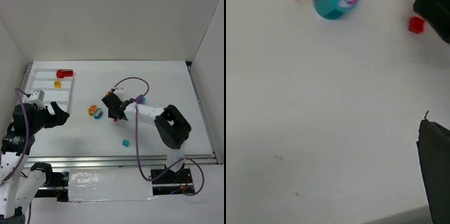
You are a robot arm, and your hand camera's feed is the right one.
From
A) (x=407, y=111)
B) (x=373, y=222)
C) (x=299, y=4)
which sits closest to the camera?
(x=299, y=4)

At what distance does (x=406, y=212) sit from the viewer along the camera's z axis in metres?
0.446

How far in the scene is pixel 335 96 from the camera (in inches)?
16.13

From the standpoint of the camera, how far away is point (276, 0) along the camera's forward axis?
383mm

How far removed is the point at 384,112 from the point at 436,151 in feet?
1.027

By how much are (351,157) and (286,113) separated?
0.085 meters

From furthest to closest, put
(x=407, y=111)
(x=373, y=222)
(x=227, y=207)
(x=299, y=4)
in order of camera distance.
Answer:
(x=407, y=111)
(x=373, y=222)
(x=299, y=4)
(x=227, y=207)

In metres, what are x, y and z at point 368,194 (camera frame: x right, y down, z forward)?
(0.032, 0.087, 0.422)

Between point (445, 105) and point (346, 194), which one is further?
point (445, 105)

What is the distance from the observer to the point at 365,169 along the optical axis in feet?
1.386

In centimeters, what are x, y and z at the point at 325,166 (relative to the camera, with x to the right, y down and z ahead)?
(-1.3, 5.4, 40.0)

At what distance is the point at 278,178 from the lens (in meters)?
0.375

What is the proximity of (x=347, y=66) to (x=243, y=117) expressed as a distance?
125 mm

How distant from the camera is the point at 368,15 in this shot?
434 millimetres

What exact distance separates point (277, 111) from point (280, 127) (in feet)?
0.051

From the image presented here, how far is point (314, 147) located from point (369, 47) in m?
0.127

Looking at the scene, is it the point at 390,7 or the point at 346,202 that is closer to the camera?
the point at 346,202

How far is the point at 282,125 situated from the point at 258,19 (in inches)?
4.18

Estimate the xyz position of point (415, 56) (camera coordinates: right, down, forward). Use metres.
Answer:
(0.092, -0.066, 0.463)

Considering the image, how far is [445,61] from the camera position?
1.592ft

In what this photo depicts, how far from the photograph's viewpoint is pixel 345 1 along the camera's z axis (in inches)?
15.13

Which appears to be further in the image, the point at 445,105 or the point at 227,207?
the point at 445,105

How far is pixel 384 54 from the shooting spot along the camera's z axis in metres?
0.442
